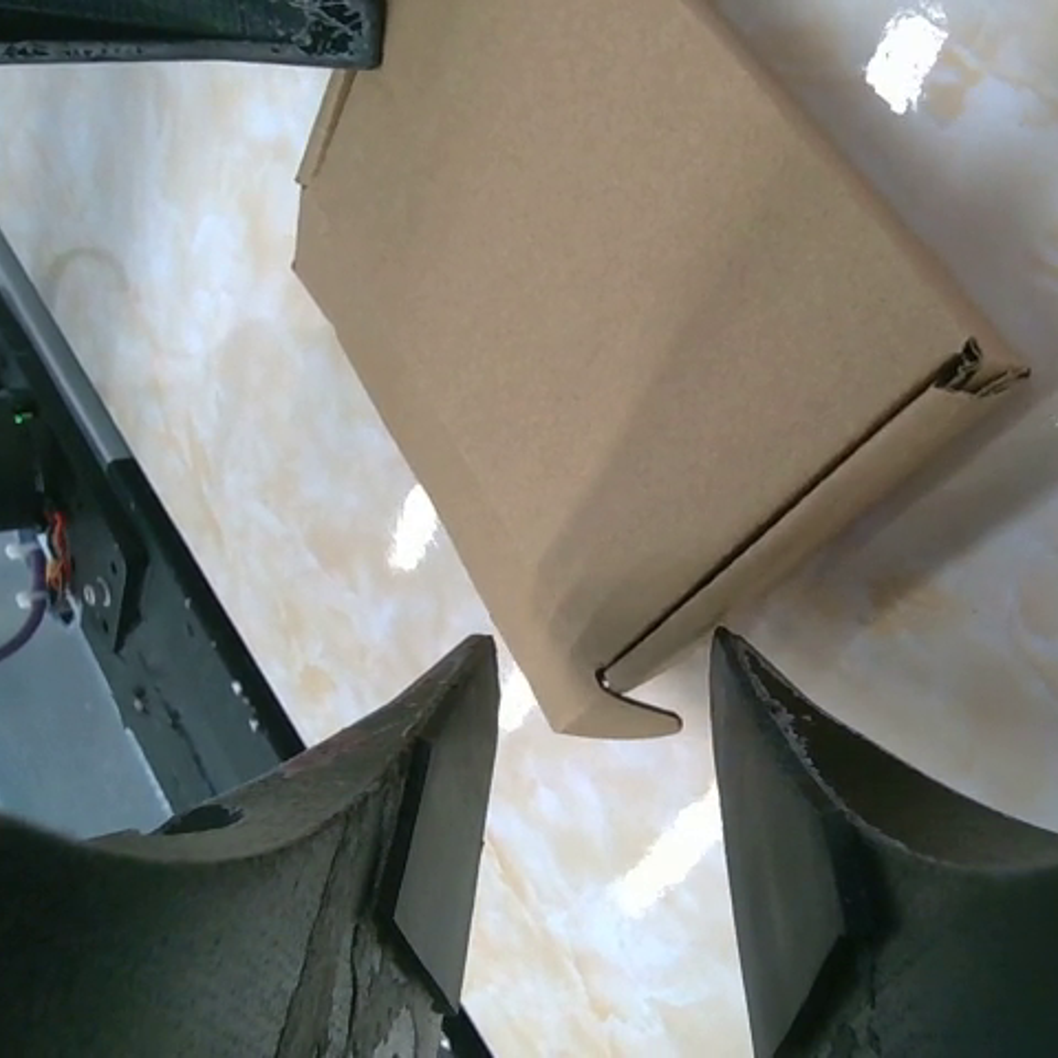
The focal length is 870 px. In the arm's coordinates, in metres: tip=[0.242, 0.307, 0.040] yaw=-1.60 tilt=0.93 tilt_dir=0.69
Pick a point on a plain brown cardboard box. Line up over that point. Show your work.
Plain brown cardboard box: pixel (649, 340)
Spot straight below the gripper: (617, 648)
Error right in the picture ≈ 0.005 m
Error up in the picture ≈ 0.053 m
Picture right, in the arm's axes = (cos(yaw), sin(yaw)) = (cos(-1.60), sin(-1.60)) = (-0.029, -1.000)
Picture up, in the arm's axes = (-sin(yaw), cos(yaw)) = (1.000, -0.029)
Move = error right · picture right + error up · picture up = 0.005 · (-0.029, -1.000) + 0.053 · (1.000, -0.029) = (0.053, -0.007) m
Goal = tip + move = (0.242, 0.307) + (0.053, -0.007) = (0.295, 0.300) m
Distance to move = √(0.053² + (-0.007)²) = 0.053 m
Already lined up (within 0.02 m)? 0.053 ≥ 0.02, so no
